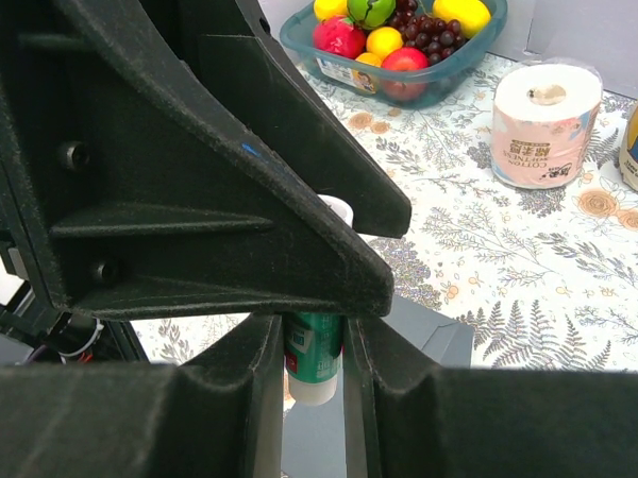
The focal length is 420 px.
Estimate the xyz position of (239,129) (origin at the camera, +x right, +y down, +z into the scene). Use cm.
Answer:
(-1.8, -2.4, 9.2)

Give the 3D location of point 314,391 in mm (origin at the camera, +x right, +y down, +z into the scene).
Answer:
(-1, 45, 122)

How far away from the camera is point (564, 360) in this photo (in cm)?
39.5

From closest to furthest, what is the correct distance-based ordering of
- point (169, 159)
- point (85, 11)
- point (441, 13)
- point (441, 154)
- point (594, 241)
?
point (85, 11) → point (169, 159) → point (594, 241) → point (441, 154) → point (441, 13)

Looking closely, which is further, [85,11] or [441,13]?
[441,13]

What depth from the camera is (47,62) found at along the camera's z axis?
0.084m

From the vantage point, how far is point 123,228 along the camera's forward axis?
0.310ft

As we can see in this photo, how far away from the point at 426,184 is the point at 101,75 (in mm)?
519

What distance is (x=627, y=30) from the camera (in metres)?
0.536

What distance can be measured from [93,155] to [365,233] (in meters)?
0.085

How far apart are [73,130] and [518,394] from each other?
0.328 ft

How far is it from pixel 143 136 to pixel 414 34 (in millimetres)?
662

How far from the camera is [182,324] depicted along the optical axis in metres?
0.541

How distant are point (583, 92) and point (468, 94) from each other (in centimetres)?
22.6

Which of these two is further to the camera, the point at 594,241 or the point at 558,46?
the point at 558,46

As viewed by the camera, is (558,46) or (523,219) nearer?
(523,219)

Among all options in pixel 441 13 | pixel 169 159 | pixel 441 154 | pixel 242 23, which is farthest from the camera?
pixel 441 13

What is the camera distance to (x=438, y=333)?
44.3 cm

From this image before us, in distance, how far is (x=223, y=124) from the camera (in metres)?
0.088

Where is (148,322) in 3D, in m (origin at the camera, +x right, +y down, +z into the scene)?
(-0.228, 0.112, 0.558)

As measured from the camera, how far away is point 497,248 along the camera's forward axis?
1.586ft

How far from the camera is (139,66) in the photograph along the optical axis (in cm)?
7.8

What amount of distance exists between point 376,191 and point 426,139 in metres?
0.516
